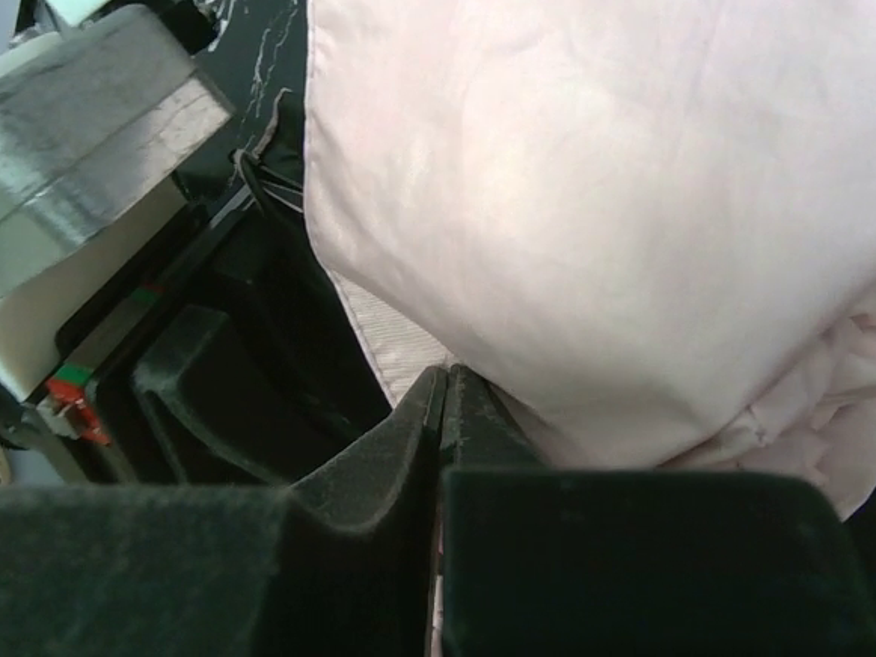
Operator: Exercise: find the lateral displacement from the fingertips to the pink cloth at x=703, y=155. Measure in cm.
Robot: right by 4.3
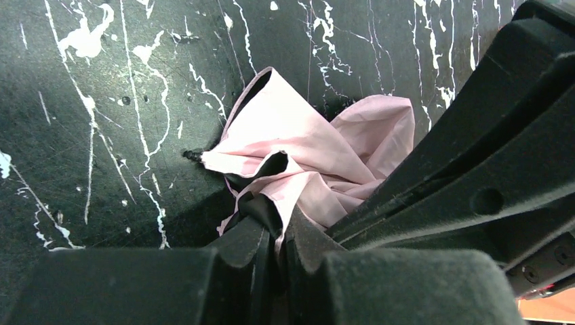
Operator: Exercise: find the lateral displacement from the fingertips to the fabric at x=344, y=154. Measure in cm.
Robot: right by 3.5
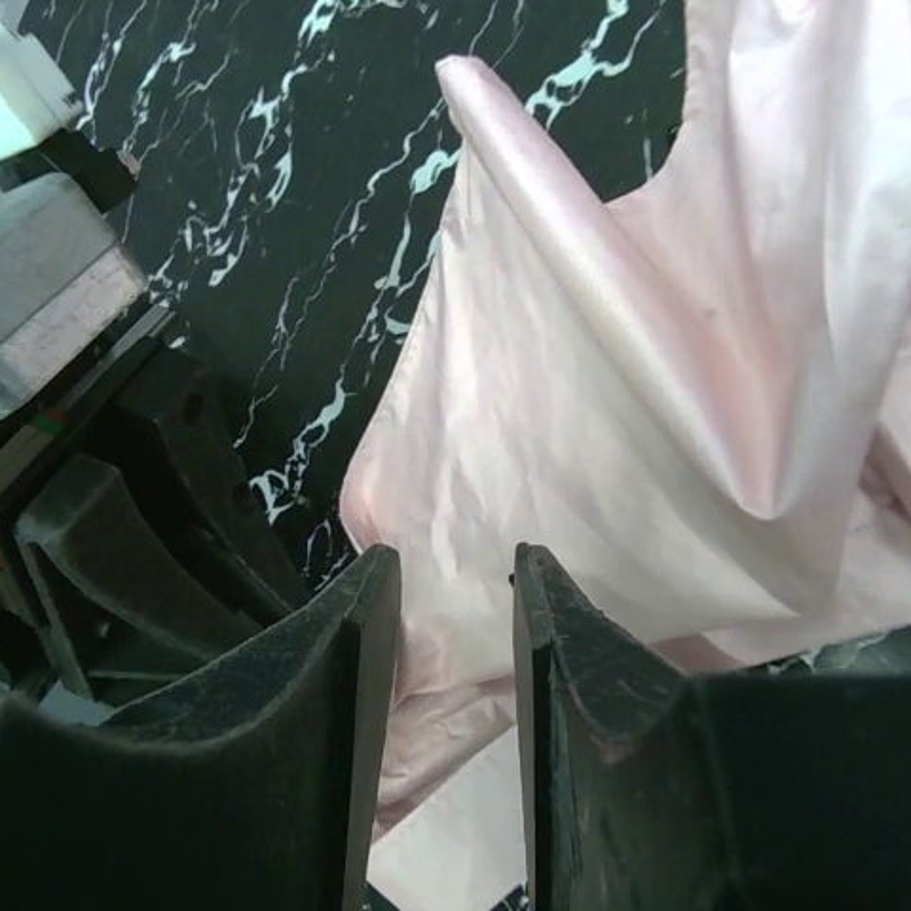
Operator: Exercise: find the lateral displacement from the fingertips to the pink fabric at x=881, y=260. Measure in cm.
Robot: right by 7.2
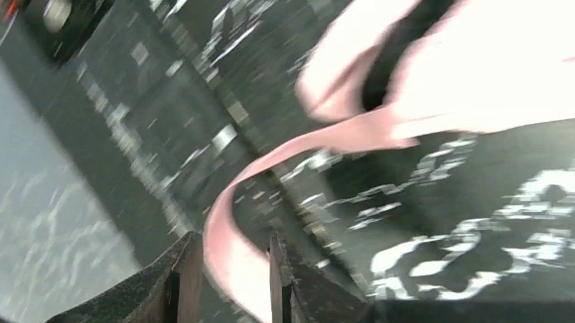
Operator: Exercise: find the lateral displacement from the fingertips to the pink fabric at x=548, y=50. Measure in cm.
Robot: right by 13.3
